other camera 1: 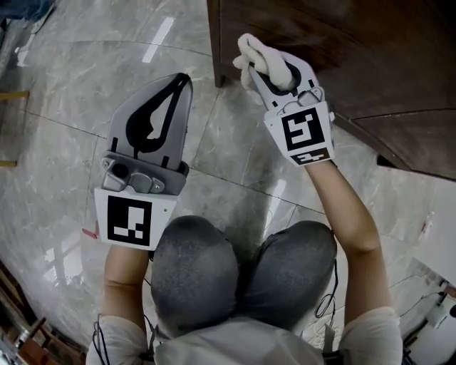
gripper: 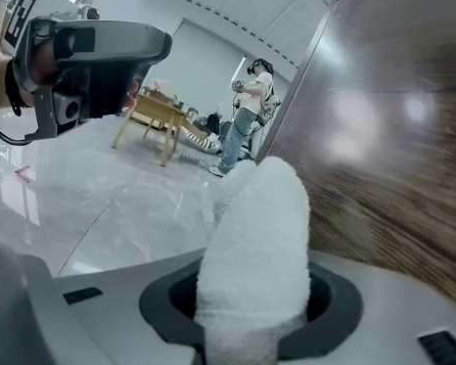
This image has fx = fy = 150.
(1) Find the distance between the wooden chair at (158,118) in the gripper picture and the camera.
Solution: approximately 117.9 centimeters
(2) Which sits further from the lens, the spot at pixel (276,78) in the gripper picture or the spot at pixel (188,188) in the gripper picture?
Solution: the spot at pixel (276,78) in the gripper picture
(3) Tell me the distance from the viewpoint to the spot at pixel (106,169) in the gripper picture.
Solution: approximately 80.0 centimeters
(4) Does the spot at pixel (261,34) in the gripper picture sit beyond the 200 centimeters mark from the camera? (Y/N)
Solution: Y
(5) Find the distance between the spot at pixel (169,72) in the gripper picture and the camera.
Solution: approximately 324.6 centimeters
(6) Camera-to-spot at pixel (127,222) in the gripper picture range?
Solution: approximately 54.2 centimeters
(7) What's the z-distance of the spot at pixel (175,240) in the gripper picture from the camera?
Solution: approximately 58.3 centimeters
